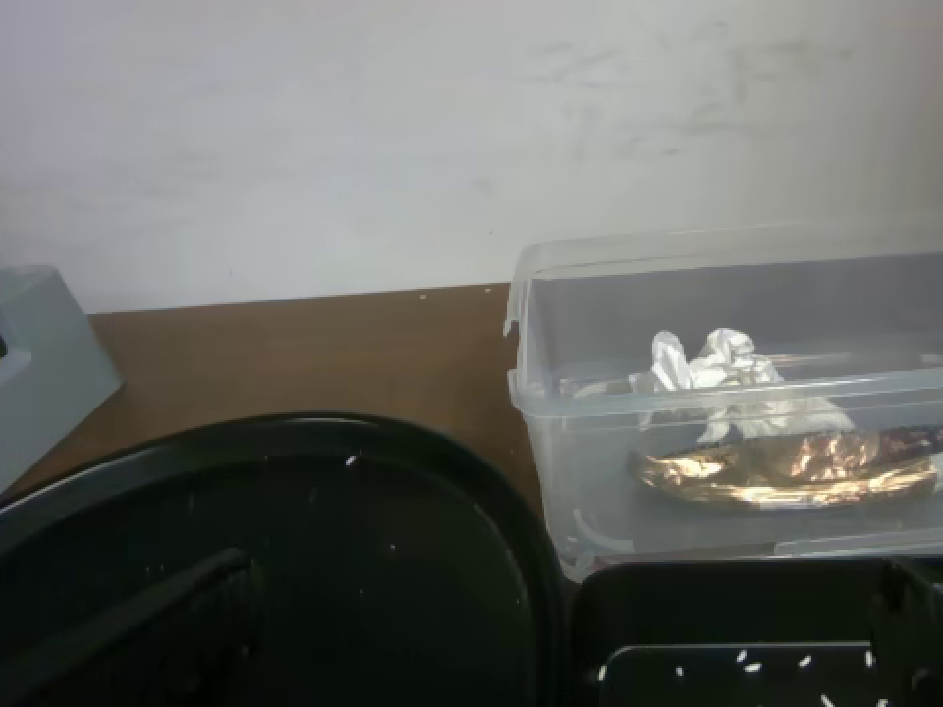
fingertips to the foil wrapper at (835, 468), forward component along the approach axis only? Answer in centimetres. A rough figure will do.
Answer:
20
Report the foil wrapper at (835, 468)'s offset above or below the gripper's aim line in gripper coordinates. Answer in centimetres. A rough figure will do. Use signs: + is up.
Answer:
-12
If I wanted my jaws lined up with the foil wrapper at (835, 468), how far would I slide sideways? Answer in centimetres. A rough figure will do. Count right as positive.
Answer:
14
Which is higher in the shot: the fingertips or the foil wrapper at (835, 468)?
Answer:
the foil wrapper at (835, 468)
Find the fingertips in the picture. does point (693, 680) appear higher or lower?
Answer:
lower
